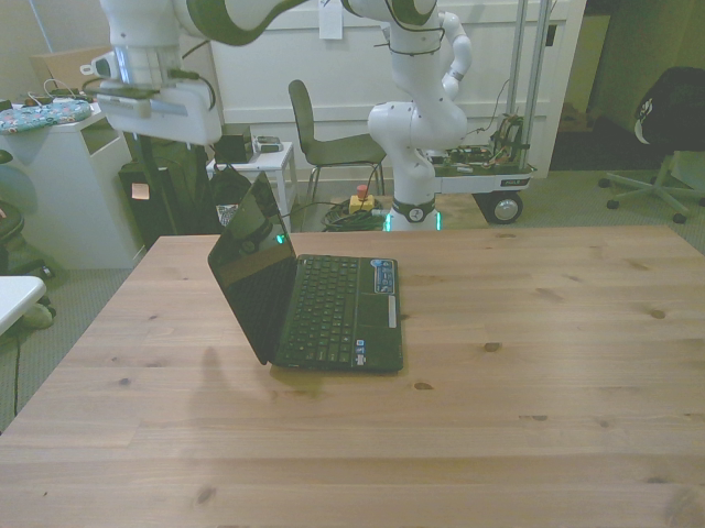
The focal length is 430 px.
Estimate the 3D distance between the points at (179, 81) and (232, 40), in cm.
9.7
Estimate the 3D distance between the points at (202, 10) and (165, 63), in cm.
9.5
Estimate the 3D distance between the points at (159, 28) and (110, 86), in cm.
13.6
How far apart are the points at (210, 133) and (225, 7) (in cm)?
16.4
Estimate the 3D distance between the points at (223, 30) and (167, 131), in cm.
17.0
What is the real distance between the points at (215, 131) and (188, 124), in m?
0.036
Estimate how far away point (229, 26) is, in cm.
55.3
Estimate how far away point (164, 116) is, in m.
0.627
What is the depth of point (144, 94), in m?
0.627
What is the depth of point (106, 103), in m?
0.665
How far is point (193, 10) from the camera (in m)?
0.552
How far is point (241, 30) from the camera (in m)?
0.563
